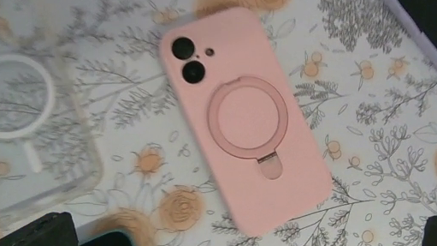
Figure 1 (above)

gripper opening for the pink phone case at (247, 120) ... 7.4 centimetres
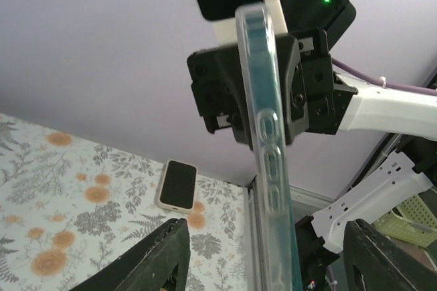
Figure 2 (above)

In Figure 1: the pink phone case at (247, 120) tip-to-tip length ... 14.9 centimetres
